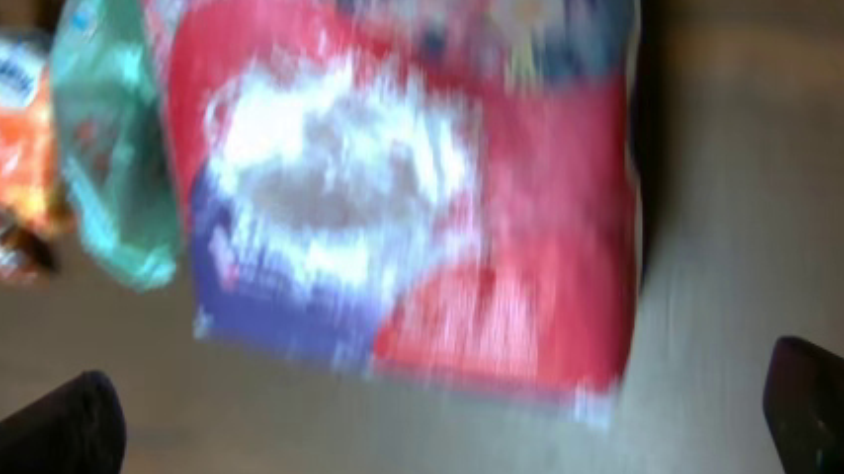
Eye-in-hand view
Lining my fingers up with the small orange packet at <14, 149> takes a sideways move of 16 centimeters left.
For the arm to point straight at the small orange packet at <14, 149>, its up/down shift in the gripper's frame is 2 centimeters down.
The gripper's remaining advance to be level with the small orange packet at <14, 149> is 16 centimeters.
